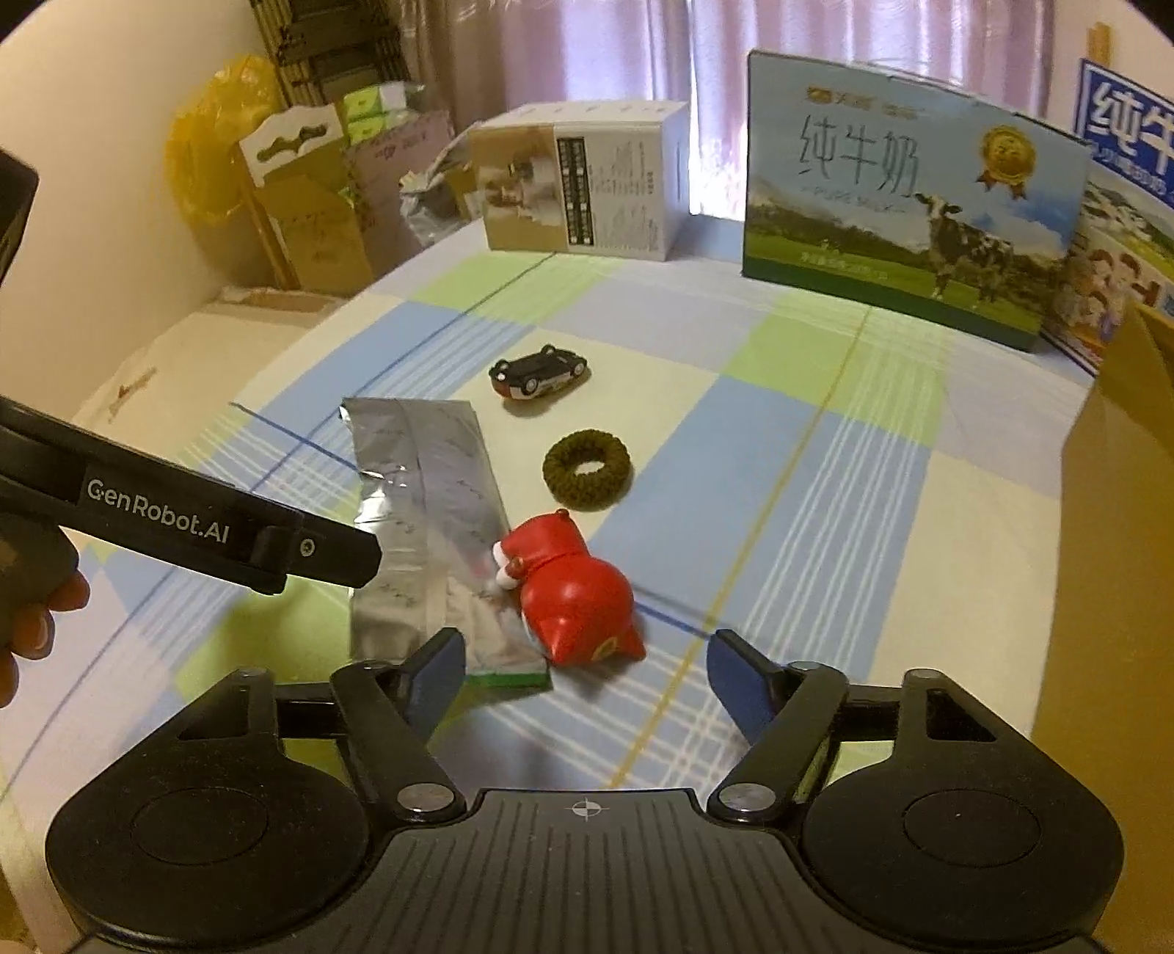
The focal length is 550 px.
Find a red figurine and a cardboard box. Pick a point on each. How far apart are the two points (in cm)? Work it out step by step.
Red figurine: at (577, 601), depth ≈ 20.3 cm
Cardboard box: at (569, 177), depth ≈ 41.5 cm
Difference across the image ≈ 32.2 cm
Depth difference = 41.5 − 20.3 = 21.2 cm
Total distance = √(difference across the image² + depth difference²) = √(32.2² + 21.2²) = 38.6 cm
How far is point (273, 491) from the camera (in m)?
0.31
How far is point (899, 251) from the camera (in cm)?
34.5
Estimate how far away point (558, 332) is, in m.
0.39
